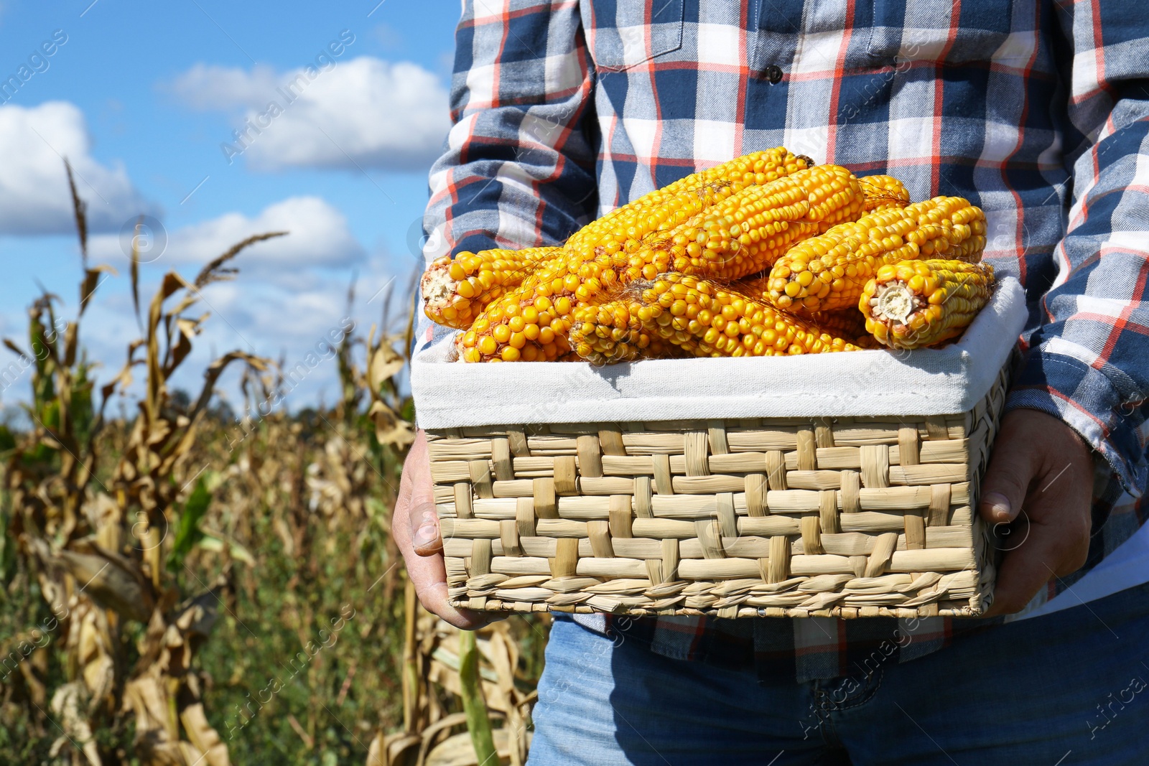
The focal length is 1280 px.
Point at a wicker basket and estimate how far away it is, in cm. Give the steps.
Location: (722, 516)
Edge pixels: (442, 520), (974, 516)
Size in the image = √((974 − 442)² + (520 − 516)²) = 532 px
Actual size ≈ 28.4 cm
Distance = focal length × actual size ÷ size in the image = 1280 × 28.4 ÷ 532 = 68.3 cm
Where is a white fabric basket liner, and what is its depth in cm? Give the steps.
Location: (724, 384)
Edge pixels: (416, 402), (1005, 361)
Size in the image = √((1005 − 416)² + (402 − 361)²) = 590 px
Actual size ≈ 30.5 cm
Distance = focal length × actual size ÷ size in the image = 1280 × 30.5 ÷ 590 = 66.2 cm
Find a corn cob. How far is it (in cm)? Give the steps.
Location: (684, 248)
Edge pixels: (459, 341), (856, 183)
Size in the image = √((856 − 459)² + (341 − 183)²) = 427 px
Actual size ≈ 23.3 cm
Distance = focal length × actual size ÷ size in the image = 1280 × 23.3 ÷ 427 = 69.8 cm
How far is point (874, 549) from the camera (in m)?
0.672
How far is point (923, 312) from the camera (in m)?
0.617
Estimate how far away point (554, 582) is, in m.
0.714
